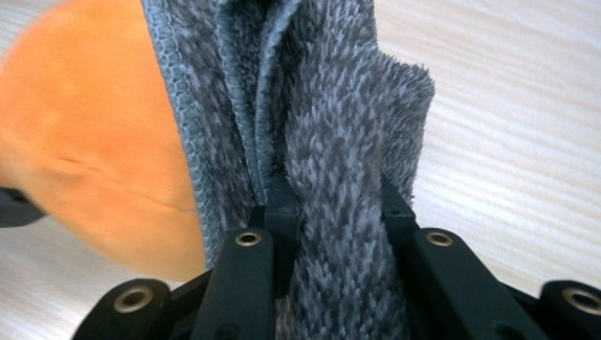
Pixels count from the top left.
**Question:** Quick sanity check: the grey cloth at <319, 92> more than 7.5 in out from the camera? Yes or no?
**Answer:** no

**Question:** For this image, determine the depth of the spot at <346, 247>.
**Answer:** 2.8 in

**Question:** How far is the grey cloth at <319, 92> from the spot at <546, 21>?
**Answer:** 11.4 in

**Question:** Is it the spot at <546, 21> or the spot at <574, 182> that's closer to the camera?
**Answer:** the spot at <574, 182>

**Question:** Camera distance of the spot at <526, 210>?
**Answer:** 7.6 in

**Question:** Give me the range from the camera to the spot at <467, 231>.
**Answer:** 7.3 in

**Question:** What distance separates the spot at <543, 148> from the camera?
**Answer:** 8.3 in

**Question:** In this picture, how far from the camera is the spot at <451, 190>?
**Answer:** 7.7 in

